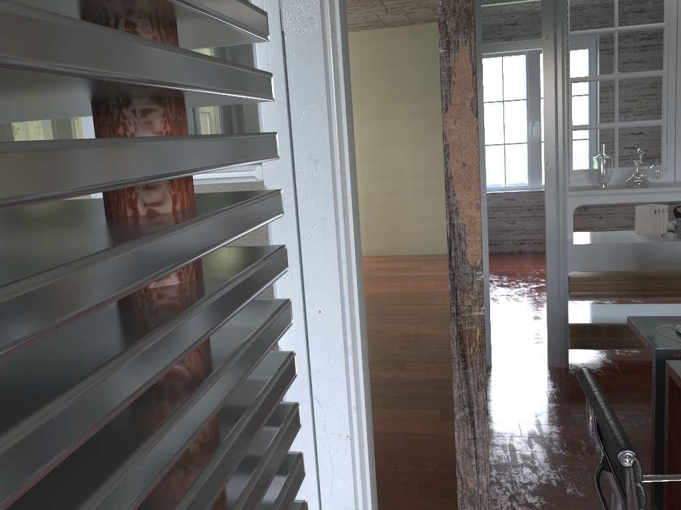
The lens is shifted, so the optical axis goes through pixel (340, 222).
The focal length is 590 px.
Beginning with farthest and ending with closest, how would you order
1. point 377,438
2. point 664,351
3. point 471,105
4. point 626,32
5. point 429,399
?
point 626,32, point 429,399, point 377,438, point 664,351, point 471,105

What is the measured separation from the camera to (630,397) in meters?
3.54

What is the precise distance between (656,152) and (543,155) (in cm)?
357

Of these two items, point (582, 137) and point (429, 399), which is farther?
point (582, 137)

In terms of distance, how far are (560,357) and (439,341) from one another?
0.97m

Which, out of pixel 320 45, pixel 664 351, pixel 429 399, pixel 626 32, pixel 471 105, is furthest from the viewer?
pixel 626 32

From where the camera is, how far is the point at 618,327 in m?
3.93

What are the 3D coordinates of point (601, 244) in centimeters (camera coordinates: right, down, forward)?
(171, 15, 386)

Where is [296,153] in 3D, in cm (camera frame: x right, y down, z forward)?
(-11, -17, 146)

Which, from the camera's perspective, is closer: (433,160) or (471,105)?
(471,105)

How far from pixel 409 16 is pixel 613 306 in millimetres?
4182

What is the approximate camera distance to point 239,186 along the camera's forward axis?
1535 mm

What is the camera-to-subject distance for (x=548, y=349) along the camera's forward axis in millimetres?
4035

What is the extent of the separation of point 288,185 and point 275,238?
0.14 meters

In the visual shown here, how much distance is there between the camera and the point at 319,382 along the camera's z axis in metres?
1.55

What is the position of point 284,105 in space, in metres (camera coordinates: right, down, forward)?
(-0.14, -0.29, 1.46)

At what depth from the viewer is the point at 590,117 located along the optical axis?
161 inches

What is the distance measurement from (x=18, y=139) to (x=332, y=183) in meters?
0.91

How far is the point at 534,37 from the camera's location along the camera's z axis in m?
3.78

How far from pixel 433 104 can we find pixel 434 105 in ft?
0.04

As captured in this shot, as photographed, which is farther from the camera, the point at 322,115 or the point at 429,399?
the point at 429,399

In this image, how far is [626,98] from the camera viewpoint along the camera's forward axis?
4.02m

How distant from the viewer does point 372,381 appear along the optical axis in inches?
158
